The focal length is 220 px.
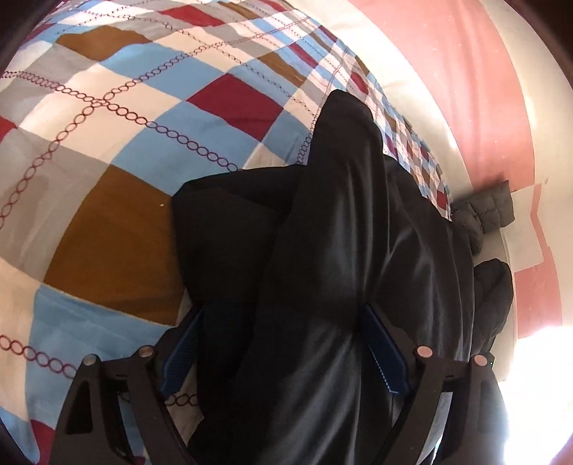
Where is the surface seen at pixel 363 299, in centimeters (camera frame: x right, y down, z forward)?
(4.3, 2.9, 11.1)

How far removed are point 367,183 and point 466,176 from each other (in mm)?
1105

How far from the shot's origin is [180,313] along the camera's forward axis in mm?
97

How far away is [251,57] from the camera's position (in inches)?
7.64

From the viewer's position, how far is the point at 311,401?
7.8cm

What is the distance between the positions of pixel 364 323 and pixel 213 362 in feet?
0.255

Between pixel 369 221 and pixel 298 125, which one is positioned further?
pixel 298 125

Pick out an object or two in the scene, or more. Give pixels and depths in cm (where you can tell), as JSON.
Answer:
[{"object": "dark jacket", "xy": [491, 300]}, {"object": "large black garment", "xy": [343, 228], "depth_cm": 10.5}, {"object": "grey quilted cushion", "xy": [484, 210]}, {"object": "checked bedspread", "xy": [106, 117]}]

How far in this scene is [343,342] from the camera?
97mm

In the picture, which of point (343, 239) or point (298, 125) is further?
point (298, 125)

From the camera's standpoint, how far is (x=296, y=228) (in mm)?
105

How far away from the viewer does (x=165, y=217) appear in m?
0.104

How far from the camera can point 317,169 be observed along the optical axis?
0.379 feet

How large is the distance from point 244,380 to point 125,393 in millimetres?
52

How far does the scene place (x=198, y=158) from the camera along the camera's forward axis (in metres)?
0.126

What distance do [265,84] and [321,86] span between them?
0.165 metres

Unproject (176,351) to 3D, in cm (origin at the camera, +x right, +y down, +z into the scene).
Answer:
(-4.2, 4.1, 7.1)

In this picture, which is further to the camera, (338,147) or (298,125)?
(298,125)
